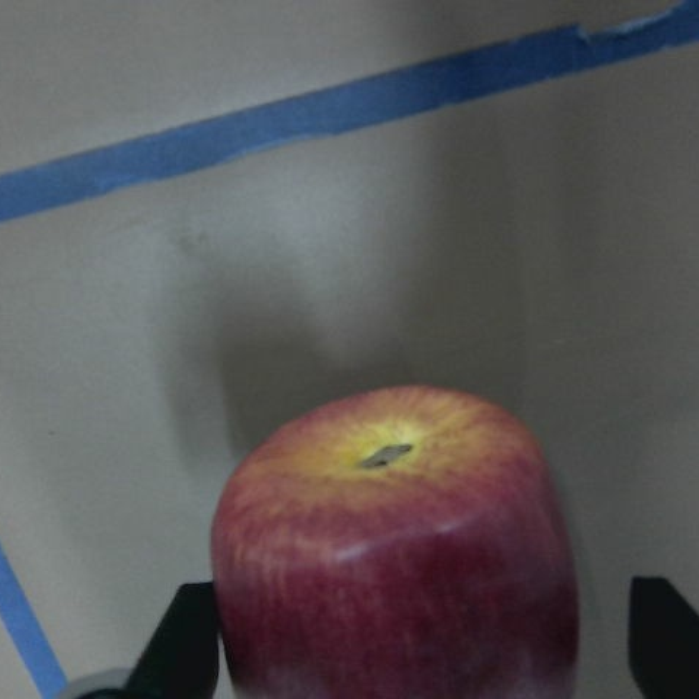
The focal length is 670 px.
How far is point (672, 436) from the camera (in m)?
0.172
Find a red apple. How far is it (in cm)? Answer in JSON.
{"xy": [389, 546], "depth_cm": 10.7}
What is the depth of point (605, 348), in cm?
16.4
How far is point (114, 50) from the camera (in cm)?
14.0
